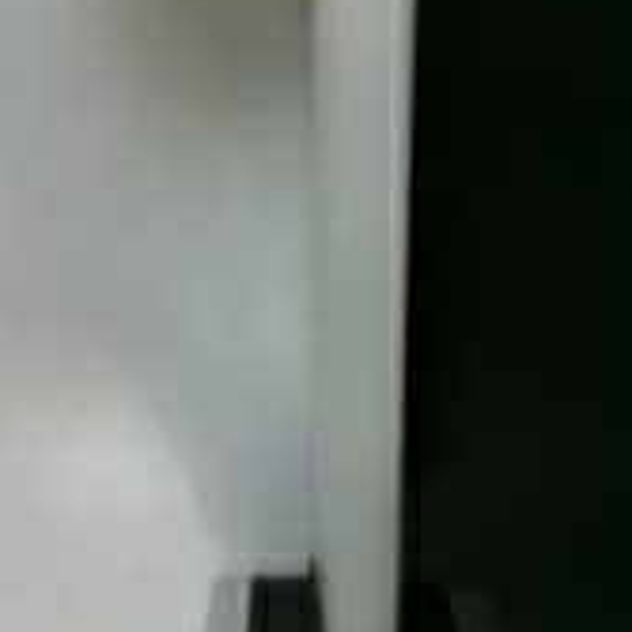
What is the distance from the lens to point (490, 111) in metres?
0.083

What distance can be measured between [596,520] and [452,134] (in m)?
0.045

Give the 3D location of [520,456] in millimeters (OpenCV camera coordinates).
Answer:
(32, 12, 95)

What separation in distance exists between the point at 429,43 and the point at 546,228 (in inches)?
0.95

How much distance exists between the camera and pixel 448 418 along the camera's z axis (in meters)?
0.091

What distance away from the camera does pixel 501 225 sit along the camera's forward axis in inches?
3.42

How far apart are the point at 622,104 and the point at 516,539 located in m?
0.041

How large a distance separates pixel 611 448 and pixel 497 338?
2.3 centimetres

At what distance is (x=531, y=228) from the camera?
88 millimetres

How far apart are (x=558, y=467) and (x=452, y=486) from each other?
0.060 feet

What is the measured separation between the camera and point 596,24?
83 mm

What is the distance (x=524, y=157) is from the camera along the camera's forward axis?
0.085 m

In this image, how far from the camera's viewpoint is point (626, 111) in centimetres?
8.5

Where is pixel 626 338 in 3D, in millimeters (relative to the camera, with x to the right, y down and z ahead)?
(47, 2, 93)

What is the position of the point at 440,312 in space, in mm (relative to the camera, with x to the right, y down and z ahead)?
(18, 0, 88)

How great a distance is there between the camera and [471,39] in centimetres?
8.1

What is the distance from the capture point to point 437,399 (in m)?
0.089
